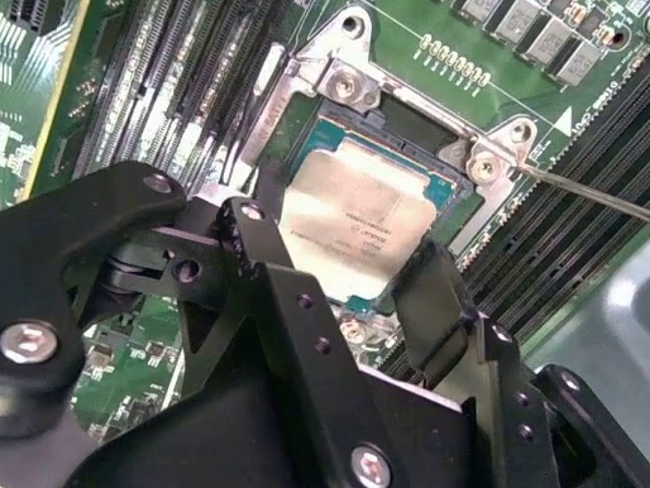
Query: farther from camera: point (431,403) than point (613,13)? Return a boolean.
Result: False
Query: farther from camera: point (366,105) than point (137,181)? Return a boolean.
Result: True
Query: farther from camera: point (474,181) than point (197,340)? Return a boolean.
Result: True
Query: Give me the range from the camera to point (343,410). Measure in inches.
Result: 2.6 inches from the camera.
Query: what is distance between point (613,13) and point (431,403)
Measure in inches.
Result: approx 4.3 inches
